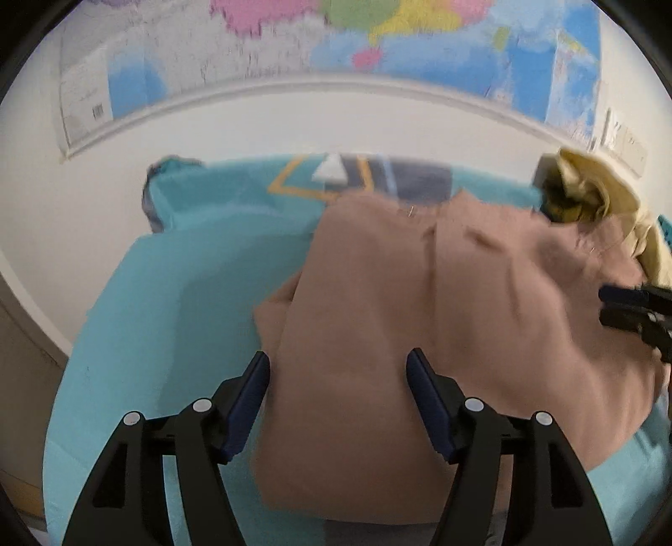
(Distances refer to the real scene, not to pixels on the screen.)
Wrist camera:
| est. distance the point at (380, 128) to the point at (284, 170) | 13 cm |
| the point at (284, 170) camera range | 30 cm |
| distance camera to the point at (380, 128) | 28 cm |
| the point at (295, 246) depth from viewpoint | 23 cm |
